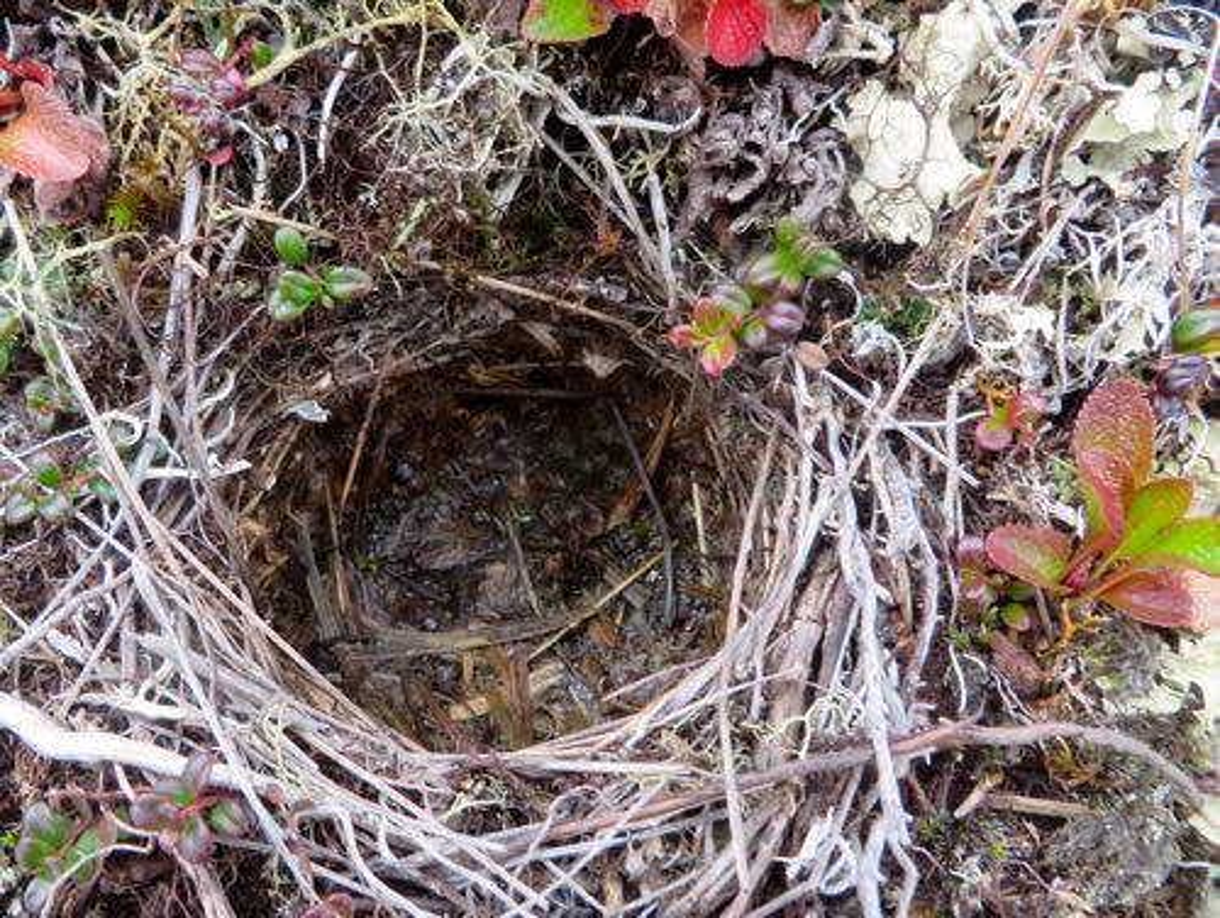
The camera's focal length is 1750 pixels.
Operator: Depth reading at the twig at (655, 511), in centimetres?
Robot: about 30.2 cm
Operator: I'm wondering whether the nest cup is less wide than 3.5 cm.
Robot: no
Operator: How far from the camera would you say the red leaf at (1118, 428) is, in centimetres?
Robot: about 22.8 cm
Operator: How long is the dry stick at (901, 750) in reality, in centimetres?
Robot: about 8.5 cm
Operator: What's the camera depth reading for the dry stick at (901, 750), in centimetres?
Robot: about 22.3 cm
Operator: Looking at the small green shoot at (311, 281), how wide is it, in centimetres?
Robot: about 1.2 cm
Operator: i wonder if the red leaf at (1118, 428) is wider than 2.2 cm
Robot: no
